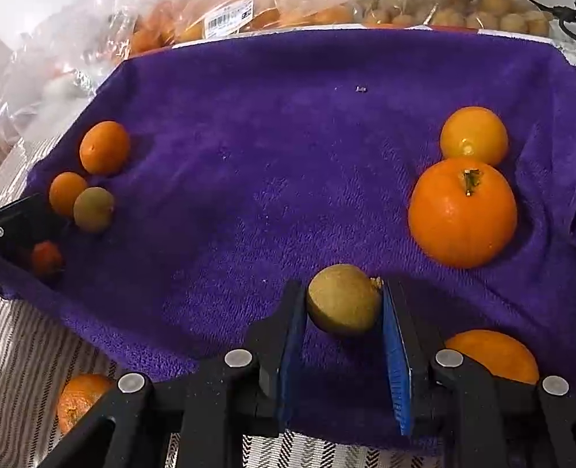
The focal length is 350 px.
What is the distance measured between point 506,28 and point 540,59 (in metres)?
0.080

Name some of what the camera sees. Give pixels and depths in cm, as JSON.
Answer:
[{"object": "yellow-green round fruit", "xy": [344, 299], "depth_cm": 10.8}, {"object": "loose orange", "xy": [81, 399], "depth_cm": 11.5}, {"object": "big orange", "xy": [462, 211], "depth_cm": 10.6}]

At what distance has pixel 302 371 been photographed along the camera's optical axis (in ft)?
0.410

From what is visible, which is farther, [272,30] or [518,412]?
[272,30]

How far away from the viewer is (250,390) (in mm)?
77

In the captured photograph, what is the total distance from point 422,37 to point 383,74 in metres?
0.034

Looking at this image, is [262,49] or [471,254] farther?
[262,49]

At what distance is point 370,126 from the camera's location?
0.598 feet

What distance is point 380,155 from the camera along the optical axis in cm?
16.8

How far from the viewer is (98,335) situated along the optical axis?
119mm

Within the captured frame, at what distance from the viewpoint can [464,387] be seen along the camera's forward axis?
6.5 centimetres

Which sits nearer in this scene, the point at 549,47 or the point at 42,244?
the point at 549,47

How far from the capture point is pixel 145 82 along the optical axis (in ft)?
0.838

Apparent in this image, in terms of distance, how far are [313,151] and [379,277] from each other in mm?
81

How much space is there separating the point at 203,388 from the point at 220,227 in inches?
4.26

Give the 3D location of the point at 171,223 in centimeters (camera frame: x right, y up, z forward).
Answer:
(-6.3, 0.5, 18.4)

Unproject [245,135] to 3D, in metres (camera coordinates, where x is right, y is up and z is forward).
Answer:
(-0.027, 0.059, 0.207)

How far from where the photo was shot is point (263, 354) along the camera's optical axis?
0.278 feet
